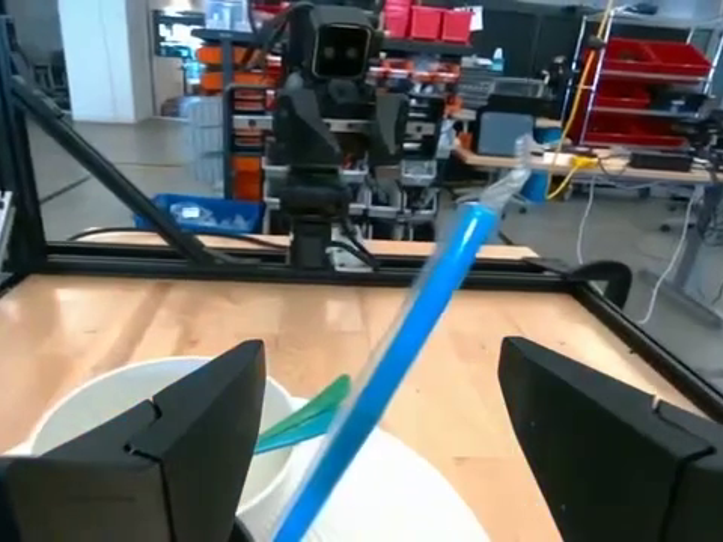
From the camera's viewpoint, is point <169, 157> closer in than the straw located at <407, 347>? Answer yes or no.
no
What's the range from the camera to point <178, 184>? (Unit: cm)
325.6 centimeters
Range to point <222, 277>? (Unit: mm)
628 millimeters
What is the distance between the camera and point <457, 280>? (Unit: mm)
95 millimeters
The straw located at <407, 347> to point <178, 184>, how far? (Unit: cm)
345.3 centimeters
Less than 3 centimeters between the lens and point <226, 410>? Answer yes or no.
no
